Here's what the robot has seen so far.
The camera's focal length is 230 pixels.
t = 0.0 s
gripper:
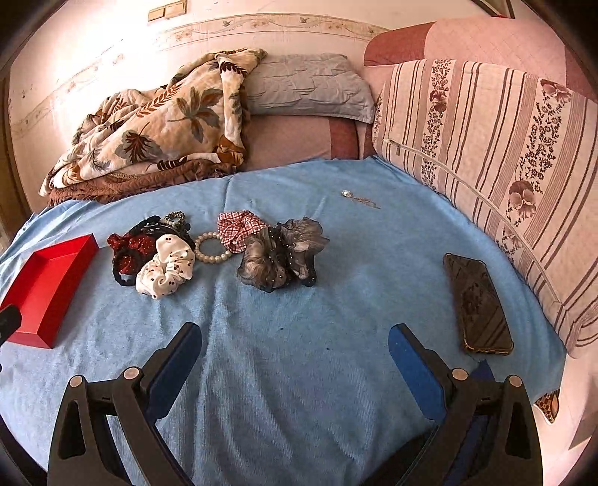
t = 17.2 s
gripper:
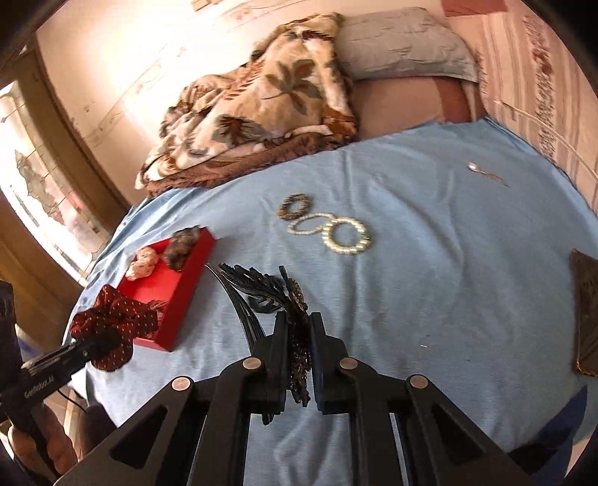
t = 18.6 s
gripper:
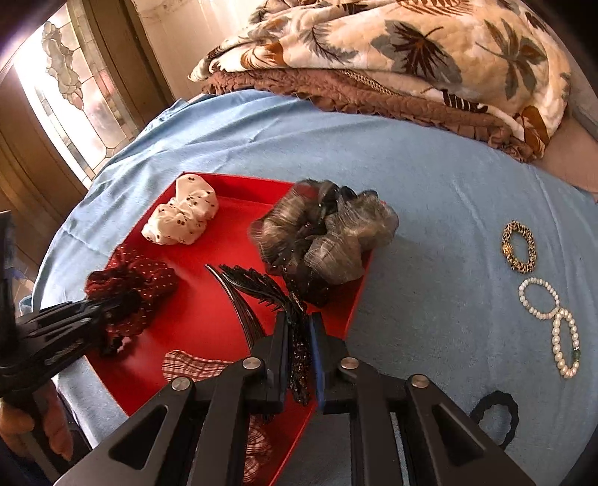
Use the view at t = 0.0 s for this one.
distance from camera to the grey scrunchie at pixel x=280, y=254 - 249 mm
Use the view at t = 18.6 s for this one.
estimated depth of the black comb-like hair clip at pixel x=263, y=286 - 132 mm
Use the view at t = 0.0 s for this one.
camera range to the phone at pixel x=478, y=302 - 207 mm
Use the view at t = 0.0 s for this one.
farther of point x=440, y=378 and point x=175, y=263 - Point x=175, y=263
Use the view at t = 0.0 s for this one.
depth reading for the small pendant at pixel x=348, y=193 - 433 mm
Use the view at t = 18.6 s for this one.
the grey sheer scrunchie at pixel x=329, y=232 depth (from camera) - 135 mm
